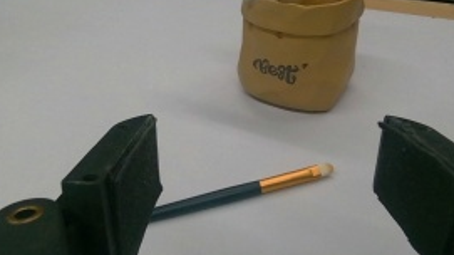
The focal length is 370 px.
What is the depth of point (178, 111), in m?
0.272
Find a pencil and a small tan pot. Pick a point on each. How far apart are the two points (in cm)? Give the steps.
Pencil: at (285, 180), depth: about 20.3 cm
Small tan pot: at (300, 29), depth: about 21.5 cm
Offset in the image plane: about 8.8 cm
Depth offset = 21.5 - 20.3 = 1.2 cm
Total distance = sqrt(offset in the image plane^2 + depth offset^2) = sqrt(8.8^2 + 1.2^2) = 8.9 cm
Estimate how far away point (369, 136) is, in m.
0.234
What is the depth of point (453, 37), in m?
0.325
